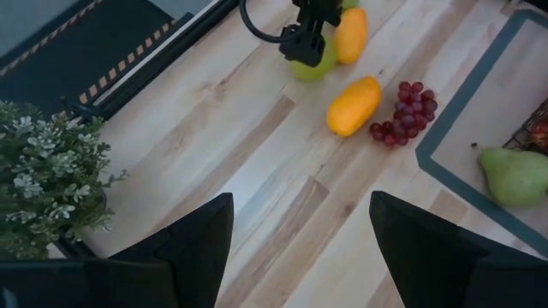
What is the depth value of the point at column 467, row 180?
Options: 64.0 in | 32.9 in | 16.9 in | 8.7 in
16.9 in
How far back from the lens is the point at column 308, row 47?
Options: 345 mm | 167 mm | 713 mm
345 mm
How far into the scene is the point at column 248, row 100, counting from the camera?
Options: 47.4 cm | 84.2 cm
47.4 cm
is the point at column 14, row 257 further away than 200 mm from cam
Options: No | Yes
Yes
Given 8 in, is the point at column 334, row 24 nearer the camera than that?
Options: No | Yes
No
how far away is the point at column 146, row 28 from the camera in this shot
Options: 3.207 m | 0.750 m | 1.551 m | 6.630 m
1.551 m
